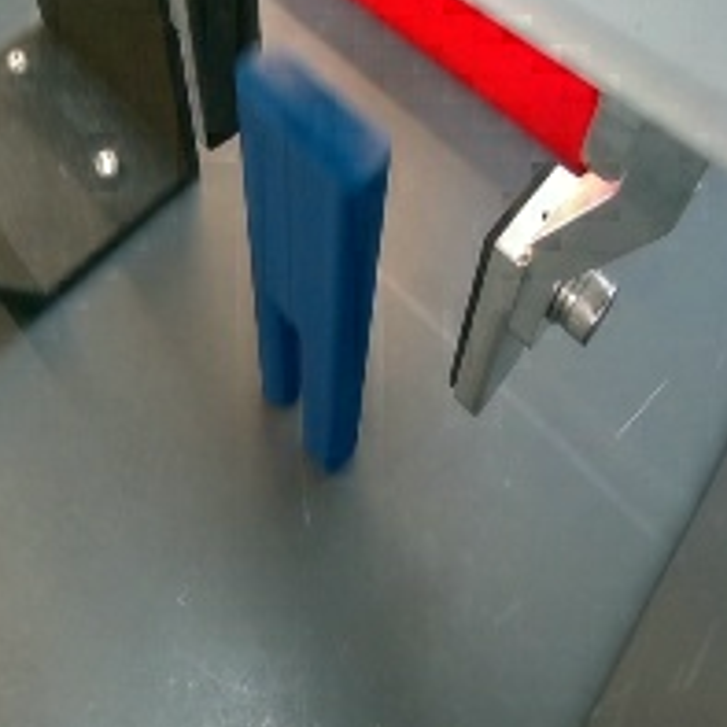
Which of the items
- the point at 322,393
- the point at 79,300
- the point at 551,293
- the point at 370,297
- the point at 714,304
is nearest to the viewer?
the point at 551,293

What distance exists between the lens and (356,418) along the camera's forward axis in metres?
0.182

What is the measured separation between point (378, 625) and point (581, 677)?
0.060 m

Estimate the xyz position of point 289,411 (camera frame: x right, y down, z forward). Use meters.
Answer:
(-0.027, 0.013, 0.205)

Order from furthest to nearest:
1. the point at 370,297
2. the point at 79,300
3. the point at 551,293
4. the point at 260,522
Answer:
the point at 79,300, the point at 260,522, the point at 370,297, the point at 551,293

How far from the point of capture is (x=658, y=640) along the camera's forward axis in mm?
170

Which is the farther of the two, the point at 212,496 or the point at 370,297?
the point at 212,496

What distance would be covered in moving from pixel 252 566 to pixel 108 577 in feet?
0.148

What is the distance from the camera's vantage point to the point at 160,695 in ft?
0.538

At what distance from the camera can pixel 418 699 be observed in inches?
6.70

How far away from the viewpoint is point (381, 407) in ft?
0.684

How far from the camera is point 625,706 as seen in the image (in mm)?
162

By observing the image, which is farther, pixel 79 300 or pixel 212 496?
pixel 79 300

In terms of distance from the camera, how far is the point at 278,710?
16.5cm

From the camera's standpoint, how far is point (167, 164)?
24.1cm

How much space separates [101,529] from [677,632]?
173mm

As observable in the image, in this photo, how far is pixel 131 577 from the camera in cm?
17.6

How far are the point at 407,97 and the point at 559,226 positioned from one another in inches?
7.68

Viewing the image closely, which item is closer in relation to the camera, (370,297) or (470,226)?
(370,297)

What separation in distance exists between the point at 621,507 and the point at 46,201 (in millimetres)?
236

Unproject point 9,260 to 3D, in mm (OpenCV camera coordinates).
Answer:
(-135, -30, 207)

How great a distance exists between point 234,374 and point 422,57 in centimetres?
16.6

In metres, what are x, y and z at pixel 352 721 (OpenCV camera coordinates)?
(-0.003, 0.076, 0.166)
